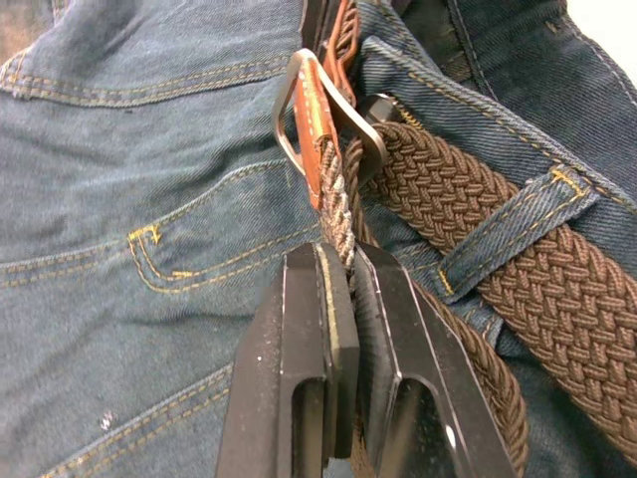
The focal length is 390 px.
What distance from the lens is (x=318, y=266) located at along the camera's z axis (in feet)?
0.25

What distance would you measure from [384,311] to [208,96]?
6.56 inches

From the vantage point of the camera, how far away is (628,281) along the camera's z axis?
0.292 ft

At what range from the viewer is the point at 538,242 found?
0.10 m

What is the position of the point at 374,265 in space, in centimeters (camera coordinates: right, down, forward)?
(1.1, 0.5, 7.5)

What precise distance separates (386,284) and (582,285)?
0.06m

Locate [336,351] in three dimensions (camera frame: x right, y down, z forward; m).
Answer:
(0.003, 0.018, 0.062)

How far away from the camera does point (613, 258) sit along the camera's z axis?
9.5 cm

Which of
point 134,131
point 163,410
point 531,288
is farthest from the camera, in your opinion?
point 134,131

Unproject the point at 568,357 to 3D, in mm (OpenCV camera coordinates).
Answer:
(61, 29, 93)

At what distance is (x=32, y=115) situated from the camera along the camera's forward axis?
195 millimetres

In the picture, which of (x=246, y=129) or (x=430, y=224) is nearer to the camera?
(x=430, y=224)

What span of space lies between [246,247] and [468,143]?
0.295 feet

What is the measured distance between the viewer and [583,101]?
0.14 metres

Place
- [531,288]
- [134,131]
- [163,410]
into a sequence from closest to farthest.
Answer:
[531,288], [163,410], [134,131]

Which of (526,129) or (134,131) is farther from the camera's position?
(134,131)

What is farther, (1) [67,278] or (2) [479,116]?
(1) [67,278]

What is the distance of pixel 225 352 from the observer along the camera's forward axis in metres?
0.15

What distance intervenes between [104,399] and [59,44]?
181mm

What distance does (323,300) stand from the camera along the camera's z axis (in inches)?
2.71

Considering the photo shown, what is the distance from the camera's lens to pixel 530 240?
98mm

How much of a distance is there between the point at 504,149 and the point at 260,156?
0.331 ft

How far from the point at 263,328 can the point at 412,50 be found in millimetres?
93
